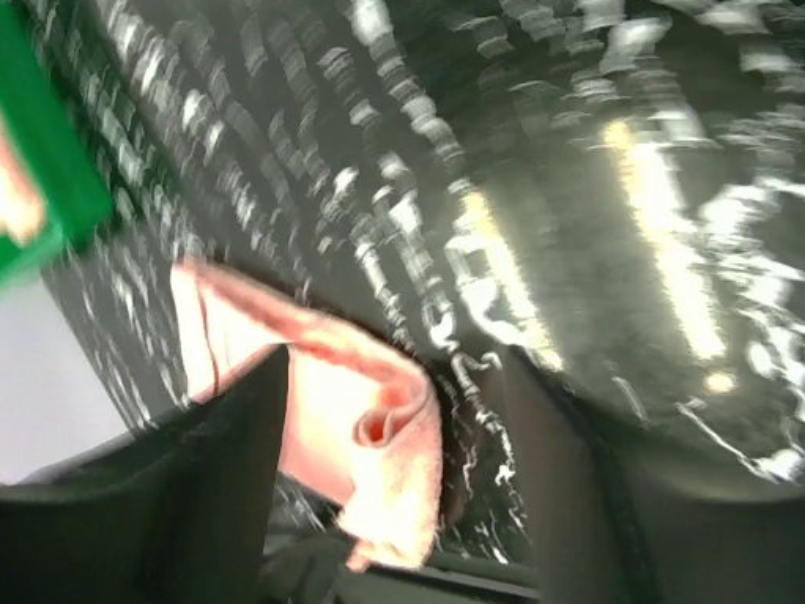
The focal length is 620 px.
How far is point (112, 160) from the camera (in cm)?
55.8
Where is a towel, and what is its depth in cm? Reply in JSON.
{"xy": [361, 431], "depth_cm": 40.3}
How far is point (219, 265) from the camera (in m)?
0.514
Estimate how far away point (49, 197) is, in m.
0.545
